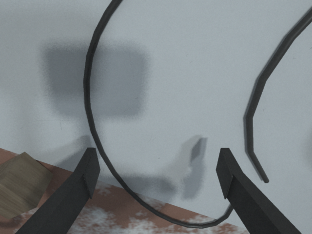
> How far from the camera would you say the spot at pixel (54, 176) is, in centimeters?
About 17 centimeters
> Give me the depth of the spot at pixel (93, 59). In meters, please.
About 0.12 meters
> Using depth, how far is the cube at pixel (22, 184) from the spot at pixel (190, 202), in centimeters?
About 14 centimeters
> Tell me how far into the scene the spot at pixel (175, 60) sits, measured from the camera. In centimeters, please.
About 12 centimeters
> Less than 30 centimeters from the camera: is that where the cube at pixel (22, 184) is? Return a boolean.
True
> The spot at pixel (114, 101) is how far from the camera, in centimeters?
About 13 centimeters
